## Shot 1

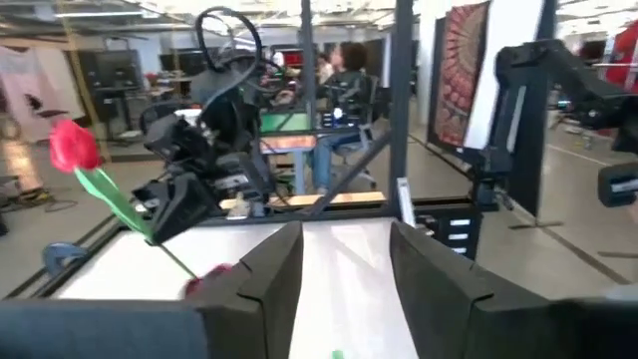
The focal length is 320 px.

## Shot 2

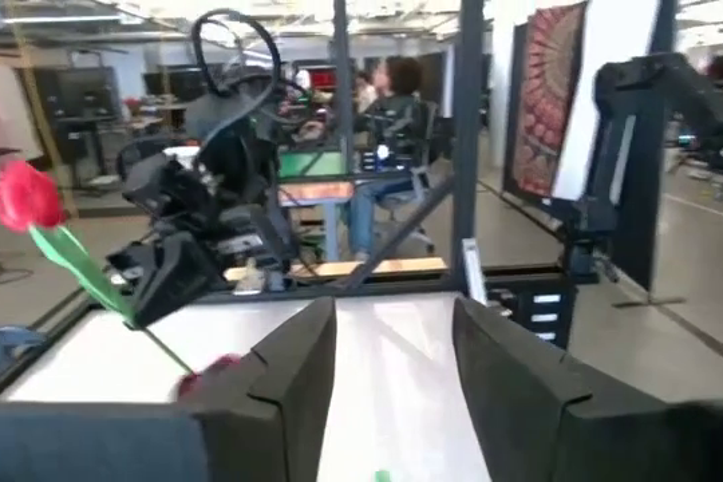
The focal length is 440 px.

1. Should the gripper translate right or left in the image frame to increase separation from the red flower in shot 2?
right
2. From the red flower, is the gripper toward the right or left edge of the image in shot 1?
right
